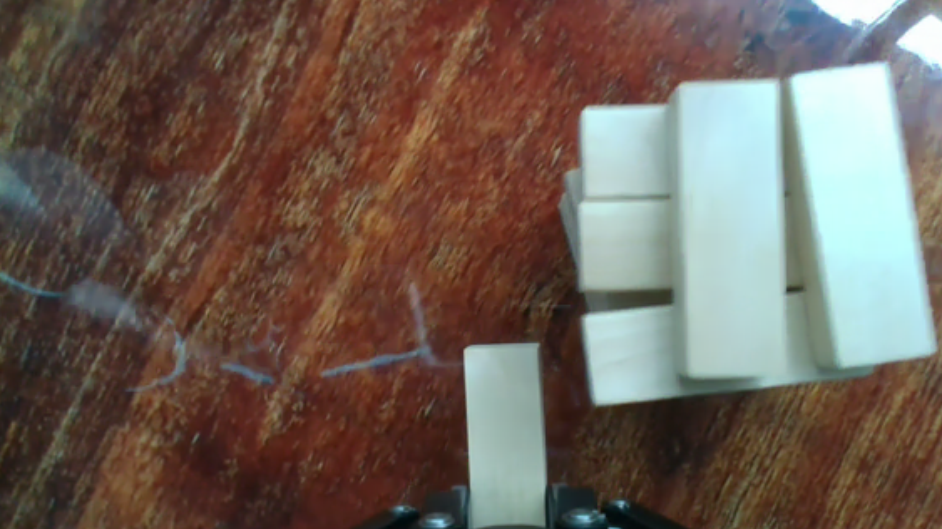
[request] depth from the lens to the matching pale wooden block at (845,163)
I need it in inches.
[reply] 7.5 in
